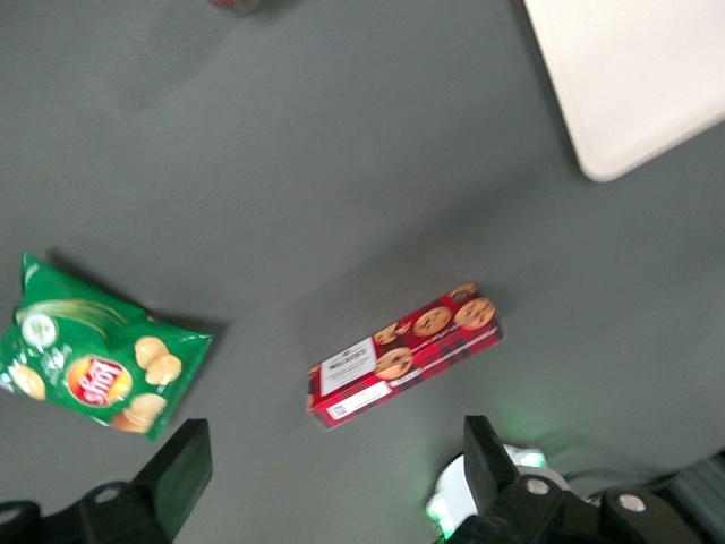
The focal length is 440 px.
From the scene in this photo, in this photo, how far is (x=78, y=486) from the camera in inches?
23.72

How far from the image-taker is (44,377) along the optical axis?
0.449m

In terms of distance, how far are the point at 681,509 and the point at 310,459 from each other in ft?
1.970

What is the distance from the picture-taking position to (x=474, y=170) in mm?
498

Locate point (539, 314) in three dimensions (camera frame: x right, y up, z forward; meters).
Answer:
(0.230, -0.048, 0.579)

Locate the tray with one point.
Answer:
(634, 68)

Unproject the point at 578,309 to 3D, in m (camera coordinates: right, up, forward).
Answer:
(0.283, -0.043, 0.583)

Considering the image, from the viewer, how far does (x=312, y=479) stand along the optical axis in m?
0.643

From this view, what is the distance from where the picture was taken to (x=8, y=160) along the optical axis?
44.1 cm

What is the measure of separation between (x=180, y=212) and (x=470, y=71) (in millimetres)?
345

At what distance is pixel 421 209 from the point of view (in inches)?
20.02

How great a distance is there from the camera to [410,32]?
1.441 feet

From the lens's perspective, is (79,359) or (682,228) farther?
(682,228)

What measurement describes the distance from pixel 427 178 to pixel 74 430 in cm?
55.0

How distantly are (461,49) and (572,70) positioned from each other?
124 mm

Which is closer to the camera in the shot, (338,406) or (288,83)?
(288,83)

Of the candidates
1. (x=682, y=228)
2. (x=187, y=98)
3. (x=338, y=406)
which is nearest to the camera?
(x=187, y=98)

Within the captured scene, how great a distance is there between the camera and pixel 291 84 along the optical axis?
1.460ft

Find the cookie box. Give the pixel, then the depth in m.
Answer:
(406, 354), 0.488 m
